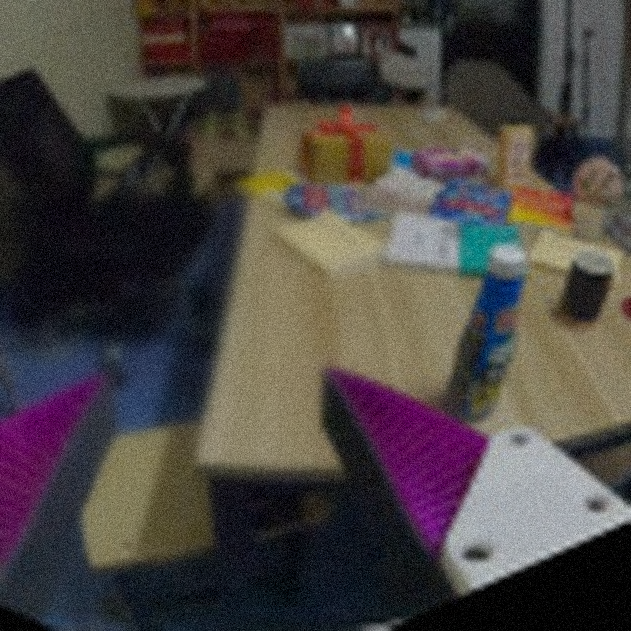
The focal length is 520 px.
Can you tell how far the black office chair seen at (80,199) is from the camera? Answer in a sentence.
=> The depth at the black office chair seen at (80,199) is 1.78 metres.
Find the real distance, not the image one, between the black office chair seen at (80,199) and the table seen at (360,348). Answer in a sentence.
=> The straight-line distance between the black office chair seen at (80,199) and the table seen at (360,348) is 1.46 metres.
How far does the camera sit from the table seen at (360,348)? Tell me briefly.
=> The depth of the table seen at (360,348) is 0.77 metres.
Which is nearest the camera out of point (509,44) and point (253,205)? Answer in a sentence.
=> For point (509,44) versus point (253,205), closer to the camera is point (253,205).
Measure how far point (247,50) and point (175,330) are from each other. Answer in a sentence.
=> In the real scene, point (247,50) and point (175,330) are separated by 2.39 metres, point to point.
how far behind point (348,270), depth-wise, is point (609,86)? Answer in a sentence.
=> Relative to the camera, point (609,86) is deeper than point (348,270) by 2.72 metres.
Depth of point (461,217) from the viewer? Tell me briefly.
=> Point (461,217) is at a depth of 1.12 metres.
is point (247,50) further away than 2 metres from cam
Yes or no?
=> yes
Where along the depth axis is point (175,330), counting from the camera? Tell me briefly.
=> In camera coordinates, point (175,330) has a depth of 1.90 metres.
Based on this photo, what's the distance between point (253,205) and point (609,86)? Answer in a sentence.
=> The actual distance between point (253,205) and point (609,86) is close to 4.02 metres.
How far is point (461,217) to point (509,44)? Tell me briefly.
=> Between point (461,217) and point (509,44), the distance is 3.26 metres.
